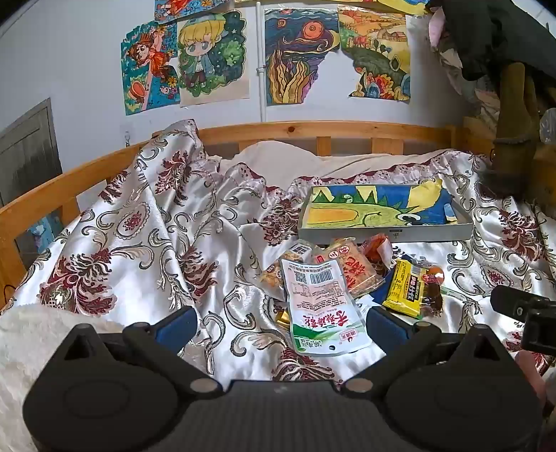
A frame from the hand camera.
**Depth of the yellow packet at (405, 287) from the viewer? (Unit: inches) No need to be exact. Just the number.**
13

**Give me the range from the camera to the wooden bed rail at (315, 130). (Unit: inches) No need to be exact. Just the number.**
33

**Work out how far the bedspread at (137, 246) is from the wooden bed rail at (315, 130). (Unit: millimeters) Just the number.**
671

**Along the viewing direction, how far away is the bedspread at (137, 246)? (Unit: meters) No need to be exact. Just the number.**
0.36

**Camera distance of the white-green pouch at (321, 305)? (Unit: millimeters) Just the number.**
326

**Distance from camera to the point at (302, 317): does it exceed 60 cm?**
No.

